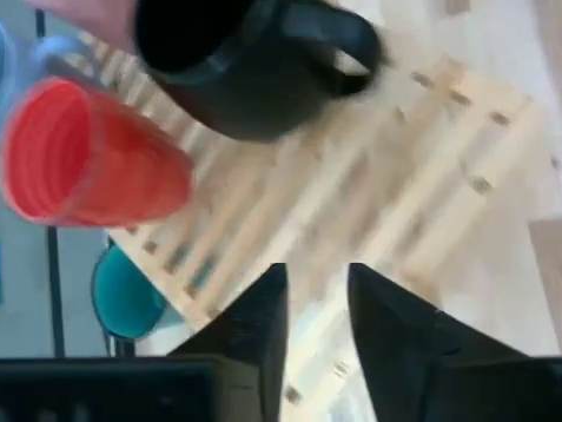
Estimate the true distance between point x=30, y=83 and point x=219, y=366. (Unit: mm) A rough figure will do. roughly 318 millimetres
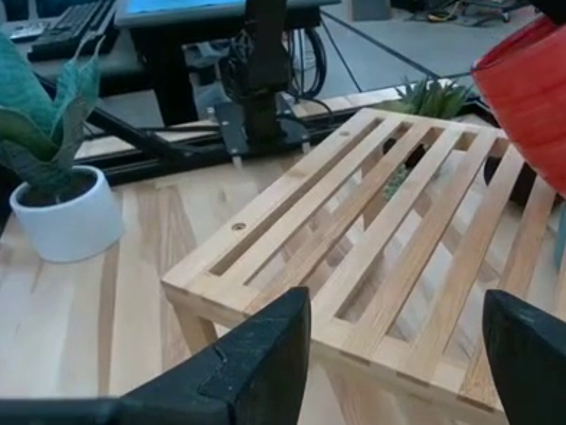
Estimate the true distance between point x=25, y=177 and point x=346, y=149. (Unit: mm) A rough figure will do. roughly 419 millimetres
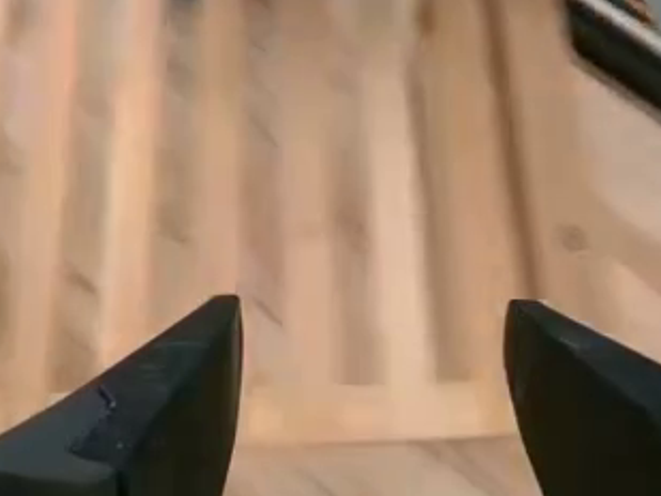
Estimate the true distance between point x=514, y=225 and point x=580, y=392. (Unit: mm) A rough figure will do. roughly 145 millimetres
